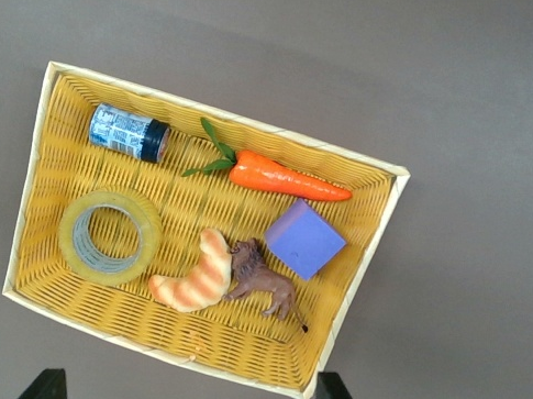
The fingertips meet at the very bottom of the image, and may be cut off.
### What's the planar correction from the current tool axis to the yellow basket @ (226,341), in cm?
right by 1.8 cm, down by 12.6 cm

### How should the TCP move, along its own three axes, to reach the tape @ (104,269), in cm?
left by 12.6 cm, down by 3.0 cm, forward by 33.9 cm

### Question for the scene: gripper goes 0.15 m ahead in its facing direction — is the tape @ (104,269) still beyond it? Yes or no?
yes

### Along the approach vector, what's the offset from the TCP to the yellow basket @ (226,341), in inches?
14.1 in

